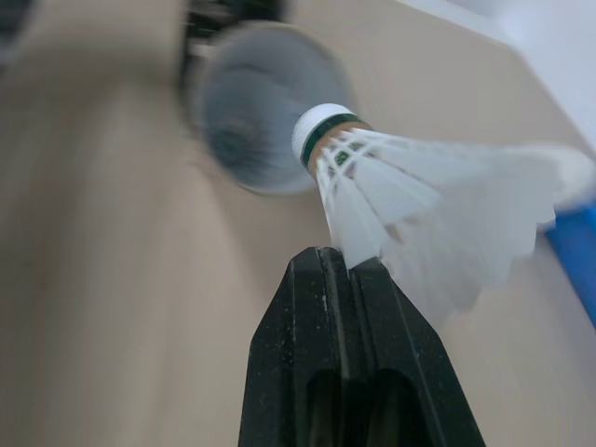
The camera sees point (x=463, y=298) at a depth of 0.105 m.
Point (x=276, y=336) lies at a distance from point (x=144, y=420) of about 0.154 m.
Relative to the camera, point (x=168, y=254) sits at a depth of 0.227 m.
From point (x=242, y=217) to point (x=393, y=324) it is 0.210 m.
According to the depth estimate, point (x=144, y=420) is 0.175 m from the camera.
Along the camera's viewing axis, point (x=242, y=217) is 0.263 m out.
